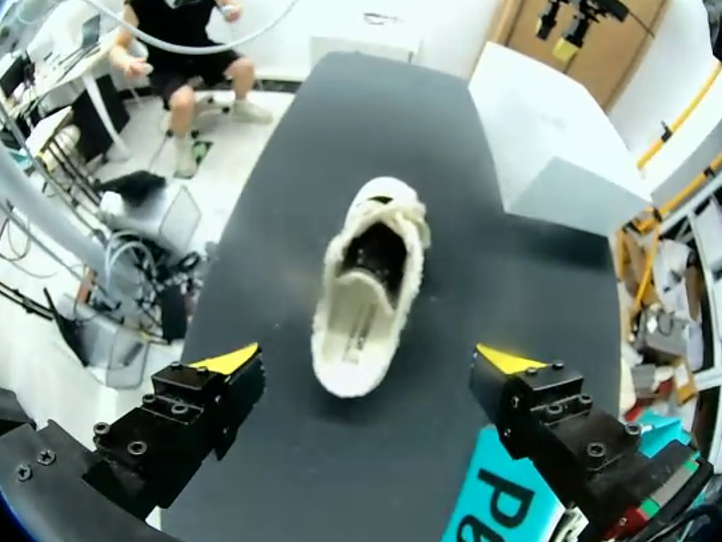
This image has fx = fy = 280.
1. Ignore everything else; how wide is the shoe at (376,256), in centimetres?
8.4cm
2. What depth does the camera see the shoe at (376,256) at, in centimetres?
27.9cm
